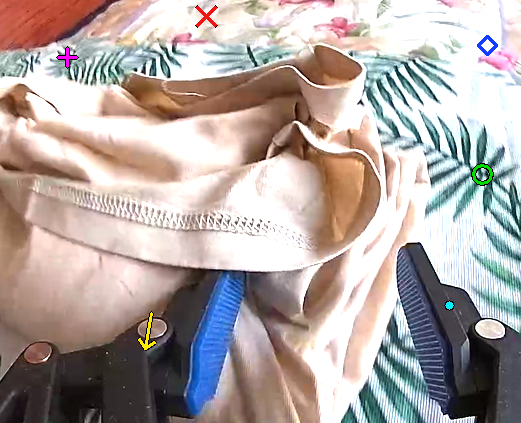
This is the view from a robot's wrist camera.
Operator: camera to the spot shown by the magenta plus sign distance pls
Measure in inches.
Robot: 18.6 in
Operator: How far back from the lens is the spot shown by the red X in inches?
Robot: 39.0 in
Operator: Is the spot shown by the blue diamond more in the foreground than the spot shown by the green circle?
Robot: No
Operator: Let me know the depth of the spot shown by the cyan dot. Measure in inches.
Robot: 3.6 in
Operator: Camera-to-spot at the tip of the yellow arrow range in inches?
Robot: 3.3 in
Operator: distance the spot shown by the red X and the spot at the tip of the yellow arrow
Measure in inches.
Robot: 41.8 in
